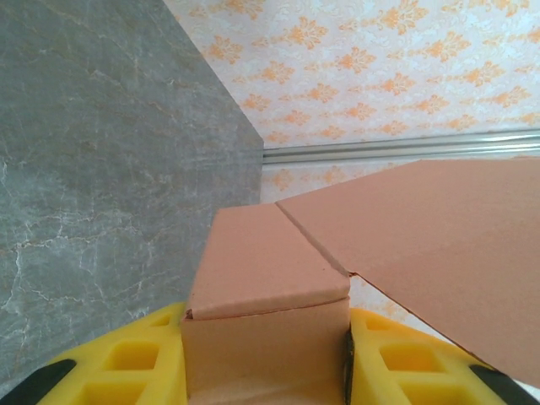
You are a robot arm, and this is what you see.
**Question:** What's the distance from my viewpoint to the spot at pixel (249, 73)? Measure in inches. Number only.
**Answer:** 21.5

**Question:** Which is the more faraway one, the spot at pixel (373, 78) or the spot at pixel (336, 262)?
**Answer:** spot at pixel (373, 78)

**Question:** Which is further into the scene, the spot at pixel (456, 299) or the spot at pixel (479, 232)?
**Answer:** spot at pixel (479, 232)

**Question:** How far off is the spot at pixel (154, 279) from whoever took this picture? Measure in inches. Number only.
**Answer:** 15.1

